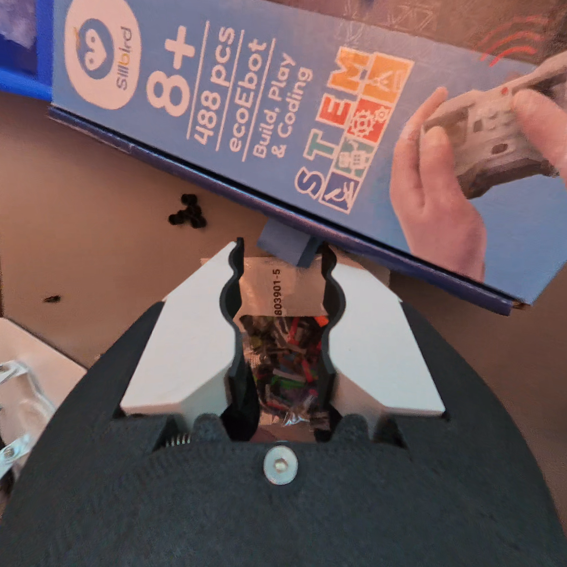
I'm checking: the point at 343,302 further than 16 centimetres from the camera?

No.

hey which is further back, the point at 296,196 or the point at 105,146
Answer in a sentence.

For the point at 296,196 versus the point at 105,146, the deeper object is the point at 105,146.

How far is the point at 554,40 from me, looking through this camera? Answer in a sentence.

The point at 554,40 has a depth from the camera of 6.9 centimetres.

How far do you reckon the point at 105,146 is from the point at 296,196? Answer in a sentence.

Measured in 3D, the distance from the point at 105,146 to the point at 296,196 is 17.8 centimetres.

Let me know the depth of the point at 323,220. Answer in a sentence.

The distance from the camera to the point at 323,220 is 10.8 centimetres.

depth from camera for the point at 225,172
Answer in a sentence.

The camera sees the point at 225,172 at a depth of 11.3 centimetres.

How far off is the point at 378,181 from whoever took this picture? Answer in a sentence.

Relative to the camera, the point at 378,181 sits at a depth of 9.4 centimetres.

